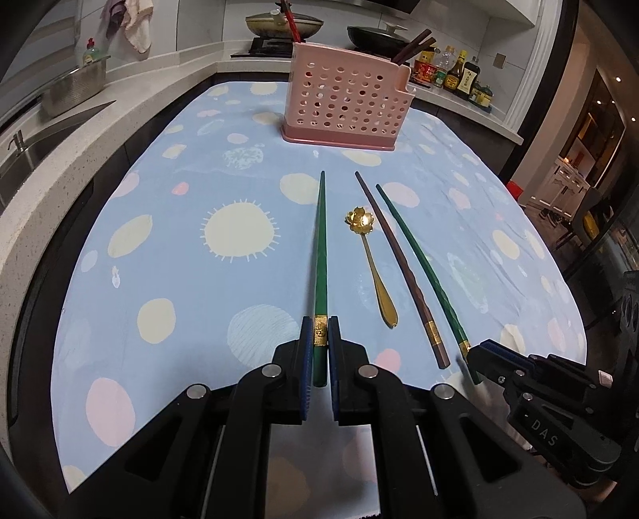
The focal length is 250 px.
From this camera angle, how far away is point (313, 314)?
6.65 inches

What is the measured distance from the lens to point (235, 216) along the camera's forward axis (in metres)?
0.211

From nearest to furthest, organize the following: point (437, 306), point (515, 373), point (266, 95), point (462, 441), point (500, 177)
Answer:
point (462, 441), point (515, 373), point (437, 306), point (266, 95), point (500, 177)

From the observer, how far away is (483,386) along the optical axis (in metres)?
0.149

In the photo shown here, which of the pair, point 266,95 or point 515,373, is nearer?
point 515,373

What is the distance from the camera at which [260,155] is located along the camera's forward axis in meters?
0.279

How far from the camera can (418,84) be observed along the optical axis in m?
0.713

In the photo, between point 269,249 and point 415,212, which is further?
point 415,212

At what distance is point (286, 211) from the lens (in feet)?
0.741

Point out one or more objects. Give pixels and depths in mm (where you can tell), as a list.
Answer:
- metal colander (76,88)
- pink perforated utensil holder (347,100): 285 mm
- blue spotted cloth (179,239): 185 mm
- green chopstick (320,255): 189 mm

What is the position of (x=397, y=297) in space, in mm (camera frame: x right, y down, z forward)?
(62, 31, 191)

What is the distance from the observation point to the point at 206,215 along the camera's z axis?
20.5cm

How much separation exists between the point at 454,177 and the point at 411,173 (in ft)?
0.338

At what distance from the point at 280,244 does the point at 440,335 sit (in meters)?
0.152

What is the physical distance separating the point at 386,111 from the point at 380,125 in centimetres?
2.5

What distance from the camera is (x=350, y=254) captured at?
0.210 meters

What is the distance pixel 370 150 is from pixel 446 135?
13.55 inches

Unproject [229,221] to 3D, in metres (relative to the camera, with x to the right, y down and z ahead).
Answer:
(-0.080, -0.033, 0.206)
